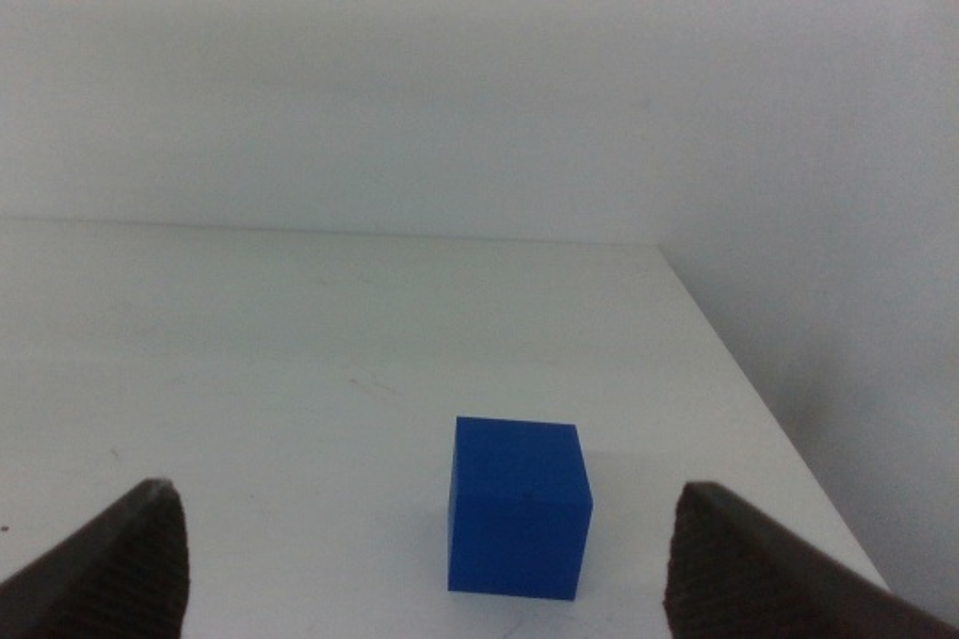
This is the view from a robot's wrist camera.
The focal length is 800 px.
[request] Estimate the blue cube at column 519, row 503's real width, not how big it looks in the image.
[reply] 1.9 inches.
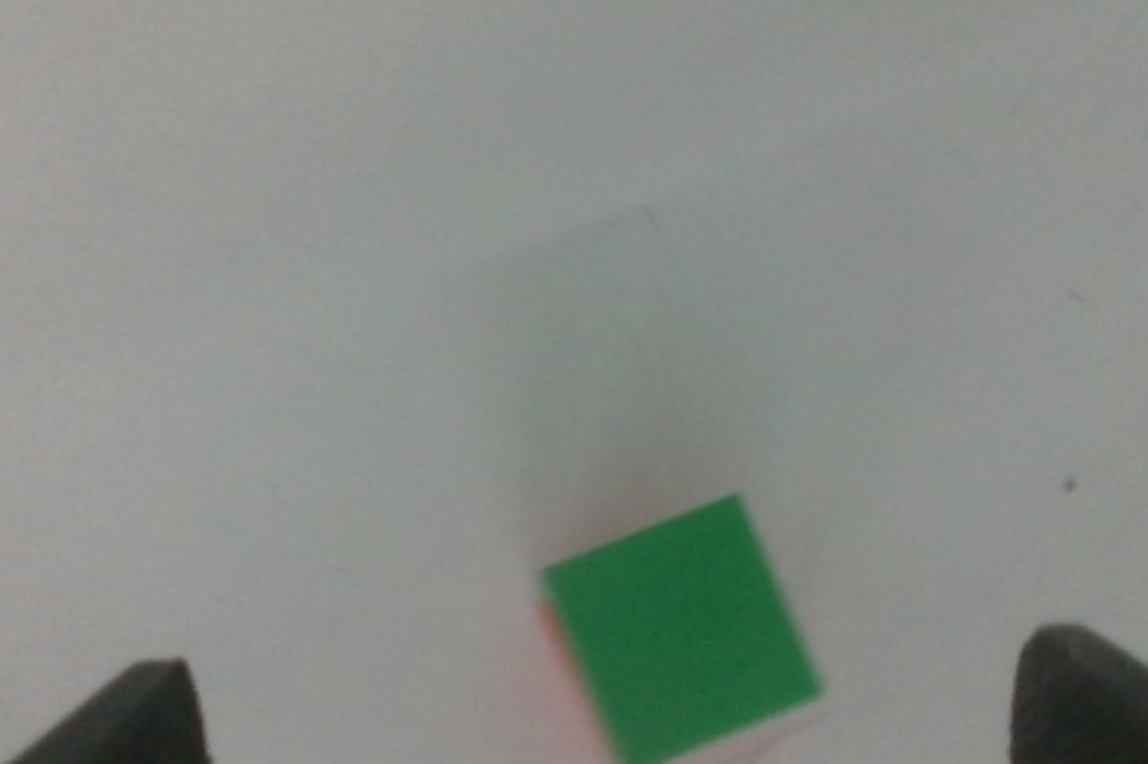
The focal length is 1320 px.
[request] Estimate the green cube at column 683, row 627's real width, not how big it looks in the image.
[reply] 1.8 inches.
